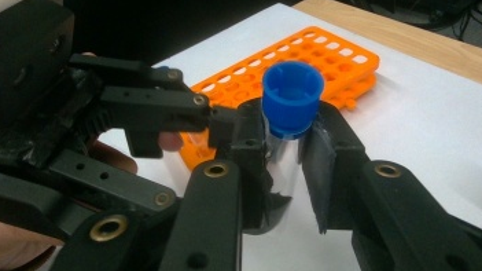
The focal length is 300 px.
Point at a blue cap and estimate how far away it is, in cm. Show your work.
Pixel: (293, 79)
Endpoints: (293, 61), (293, 138)
Apparent size = 138 - 61 = 77 px
Real size ≈ 2.2 cm
Depth = focal length * real size / apparent size = 300 * 2.2 / 77 = 8.6 cm
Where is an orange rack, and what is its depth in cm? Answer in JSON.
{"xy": [345, 63], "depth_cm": 34.4}
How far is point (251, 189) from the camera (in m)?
0.080
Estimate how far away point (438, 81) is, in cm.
35.9
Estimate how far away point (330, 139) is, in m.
0.078
